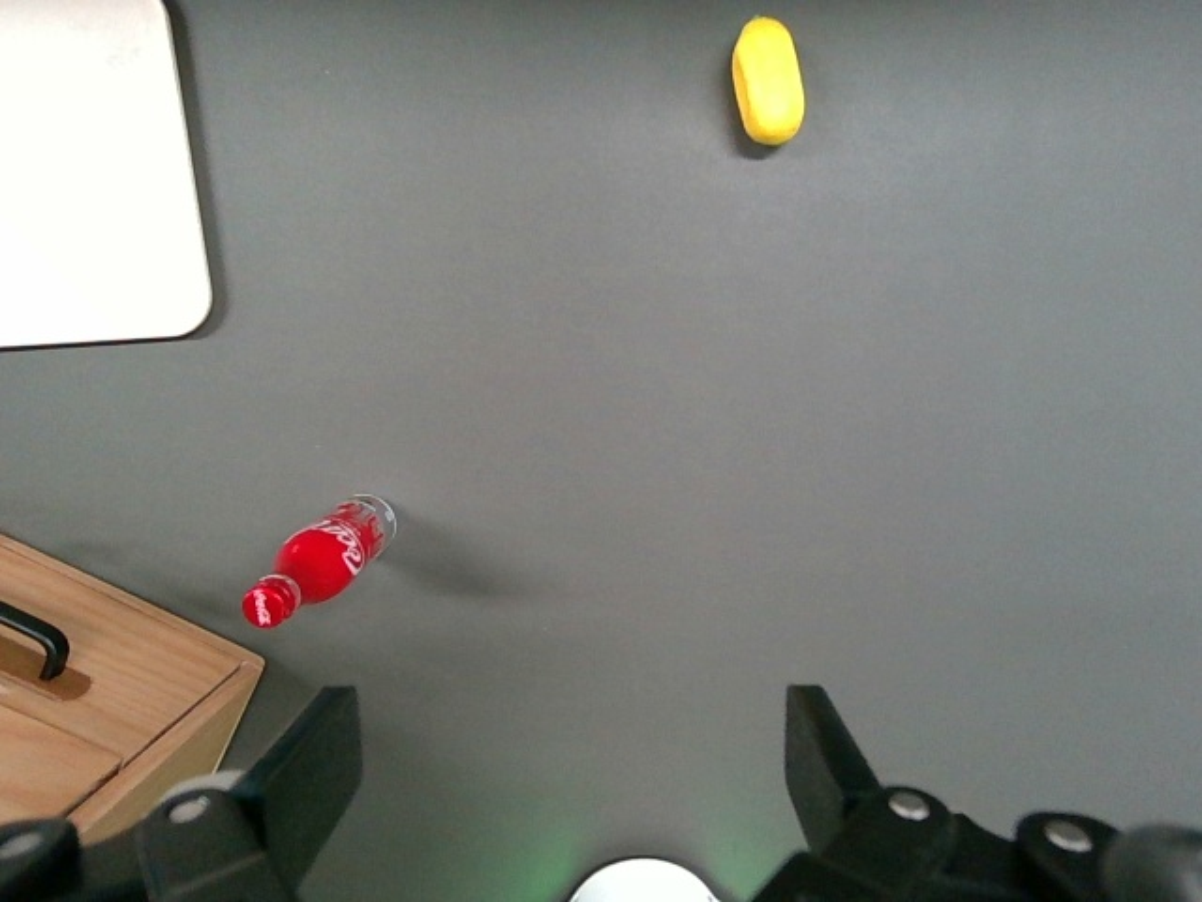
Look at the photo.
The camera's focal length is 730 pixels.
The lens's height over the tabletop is 59.3 centimetres.
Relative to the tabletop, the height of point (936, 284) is 0.0 centimetres.
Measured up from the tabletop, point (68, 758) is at 17.5 centimetres.
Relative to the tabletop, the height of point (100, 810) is 19.7 centimetres.
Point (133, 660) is 7.9 centimetres above the tabletop.
